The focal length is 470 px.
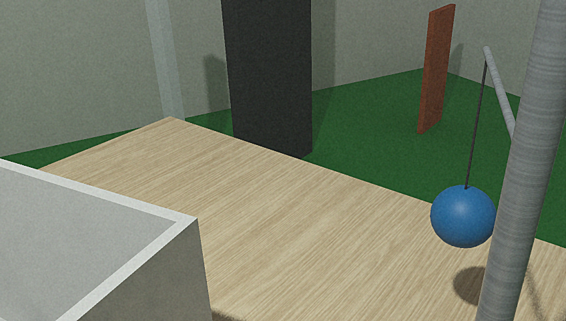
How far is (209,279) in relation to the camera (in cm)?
58.0

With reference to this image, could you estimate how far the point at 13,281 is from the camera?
47.3cm

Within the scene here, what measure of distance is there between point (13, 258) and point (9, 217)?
56mm

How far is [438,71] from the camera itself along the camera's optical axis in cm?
270.3

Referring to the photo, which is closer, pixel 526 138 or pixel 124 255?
pixel 526 138

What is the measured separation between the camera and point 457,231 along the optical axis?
1.327 ft

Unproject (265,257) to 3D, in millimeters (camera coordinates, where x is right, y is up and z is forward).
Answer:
(-22, -125, 614)

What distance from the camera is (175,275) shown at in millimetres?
301

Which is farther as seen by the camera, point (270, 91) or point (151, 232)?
point (270, 91)

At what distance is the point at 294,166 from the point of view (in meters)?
0.83

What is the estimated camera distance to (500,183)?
2253 millimetres

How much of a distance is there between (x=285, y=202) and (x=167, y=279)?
1.444ft

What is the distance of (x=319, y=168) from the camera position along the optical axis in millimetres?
819

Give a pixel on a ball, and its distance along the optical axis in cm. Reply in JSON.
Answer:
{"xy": [463, 216], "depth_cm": 40.1}

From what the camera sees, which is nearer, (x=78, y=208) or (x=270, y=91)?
(x=78, y=208)

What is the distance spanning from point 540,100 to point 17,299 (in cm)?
50.5

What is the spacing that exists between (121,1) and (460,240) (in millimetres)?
2690

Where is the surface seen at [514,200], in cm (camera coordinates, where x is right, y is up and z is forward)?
(12.2, -2.1, 25.0)
